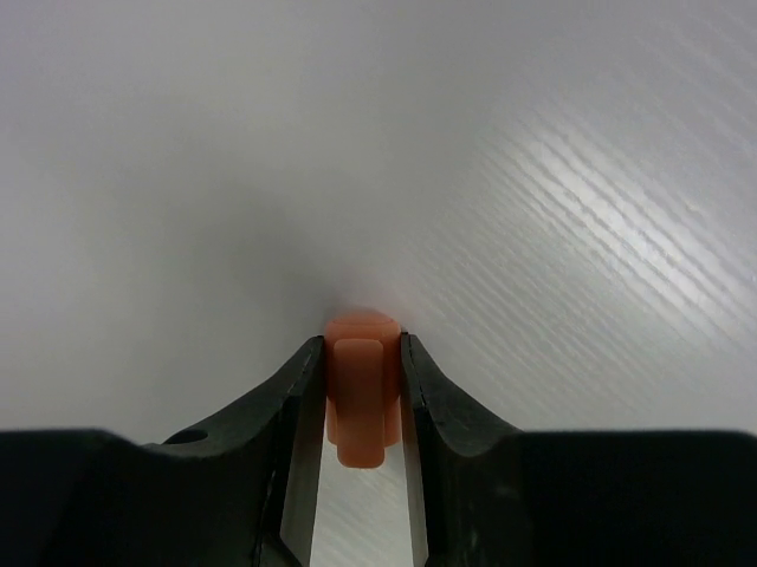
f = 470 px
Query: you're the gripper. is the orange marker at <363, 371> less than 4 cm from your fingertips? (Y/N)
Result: Y
